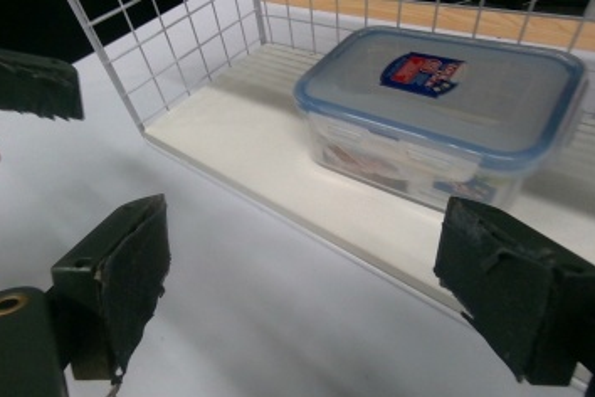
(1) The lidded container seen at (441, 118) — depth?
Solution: roughly 16.3 cm
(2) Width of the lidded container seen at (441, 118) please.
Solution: roughly 12.0 cm
